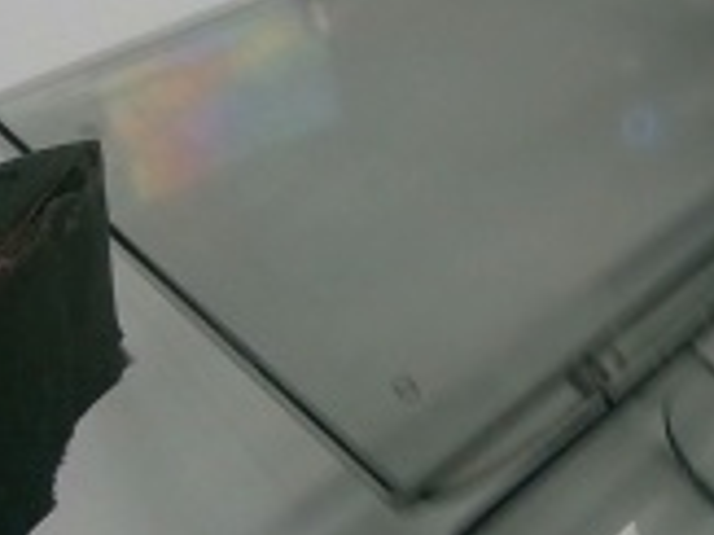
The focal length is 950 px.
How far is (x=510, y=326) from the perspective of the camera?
0.604 ft

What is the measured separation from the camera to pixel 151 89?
206mm

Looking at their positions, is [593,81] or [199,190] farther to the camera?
[593,81]

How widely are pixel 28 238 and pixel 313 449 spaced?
0.09 meters

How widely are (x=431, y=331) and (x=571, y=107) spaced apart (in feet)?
0.24

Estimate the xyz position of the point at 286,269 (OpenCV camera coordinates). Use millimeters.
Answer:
(-13, 0, 184)

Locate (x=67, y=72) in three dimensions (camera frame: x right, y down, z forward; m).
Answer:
(-0.062, -0.042, 0.205)

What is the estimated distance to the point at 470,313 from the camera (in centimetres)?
18.5

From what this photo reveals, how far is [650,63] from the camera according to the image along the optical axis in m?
0.24

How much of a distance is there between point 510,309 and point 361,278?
30 mm

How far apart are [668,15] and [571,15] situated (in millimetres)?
29

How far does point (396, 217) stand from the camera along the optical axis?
0.20m

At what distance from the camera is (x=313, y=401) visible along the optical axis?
0.17 metres

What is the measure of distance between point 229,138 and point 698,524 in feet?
0.38

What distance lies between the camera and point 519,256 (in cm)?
19.4

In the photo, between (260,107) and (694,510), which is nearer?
(694,510)

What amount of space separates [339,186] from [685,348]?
3.00 inches

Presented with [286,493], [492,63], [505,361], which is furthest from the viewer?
[492,63]

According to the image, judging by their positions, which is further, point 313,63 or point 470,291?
point 313,63

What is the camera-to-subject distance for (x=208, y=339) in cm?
17.3

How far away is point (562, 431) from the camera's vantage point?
172 millimetres

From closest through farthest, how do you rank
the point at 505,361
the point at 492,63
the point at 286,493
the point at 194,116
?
1. the point at 286,493
2. the point at 505,361
3. the point at 194,116
4. the point at 492,63

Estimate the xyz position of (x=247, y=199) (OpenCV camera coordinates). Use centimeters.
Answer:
(-2.2, -1.4, 19.2)
